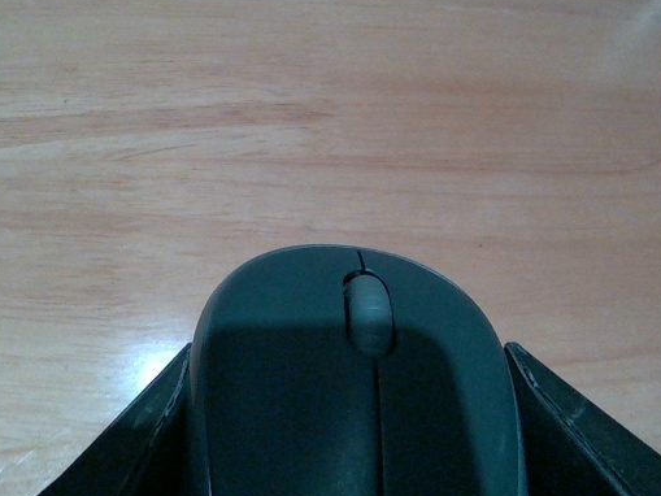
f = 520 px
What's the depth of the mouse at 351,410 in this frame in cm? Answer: 7.6 centimeters
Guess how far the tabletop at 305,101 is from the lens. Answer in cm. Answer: 16.4 centimeters
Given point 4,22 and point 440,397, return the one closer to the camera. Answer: Point 440,397
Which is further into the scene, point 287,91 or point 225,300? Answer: Point 287,91
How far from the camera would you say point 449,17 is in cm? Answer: 20.1 centimeters
